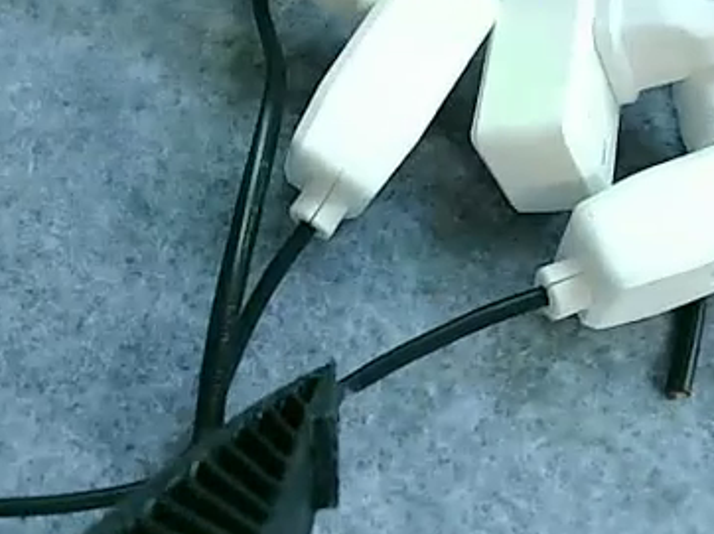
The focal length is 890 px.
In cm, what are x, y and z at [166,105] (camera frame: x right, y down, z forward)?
(-4.0, -3.4, 19.1)

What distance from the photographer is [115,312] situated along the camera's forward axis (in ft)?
0.576

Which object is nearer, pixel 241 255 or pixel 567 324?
pixel 241 255

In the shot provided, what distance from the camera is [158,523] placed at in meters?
0.097

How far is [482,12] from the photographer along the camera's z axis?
167mm

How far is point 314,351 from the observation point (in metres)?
0.175

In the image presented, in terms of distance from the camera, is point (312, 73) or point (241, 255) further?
point (312, 73)

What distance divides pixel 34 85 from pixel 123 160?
1.01 inches

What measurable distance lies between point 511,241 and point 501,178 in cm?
2.0

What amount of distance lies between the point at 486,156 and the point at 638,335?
5.0cm

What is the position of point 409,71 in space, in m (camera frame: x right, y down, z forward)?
(0.010, -0.036, 0.162)

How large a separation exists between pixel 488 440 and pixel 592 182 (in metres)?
0.053

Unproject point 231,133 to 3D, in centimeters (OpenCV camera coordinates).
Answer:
(-2.6, -2.8, 19.0)

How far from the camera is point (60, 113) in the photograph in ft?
0.620

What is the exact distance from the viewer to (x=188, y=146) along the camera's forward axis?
18.8 cm

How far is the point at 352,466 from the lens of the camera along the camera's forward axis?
168 millimetres

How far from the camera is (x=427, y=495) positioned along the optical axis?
0.167 m

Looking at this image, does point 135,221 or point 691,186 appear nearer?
point 691,186

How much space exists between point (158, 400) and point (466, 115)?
88 mm

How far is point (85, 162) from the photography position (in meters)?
0.185
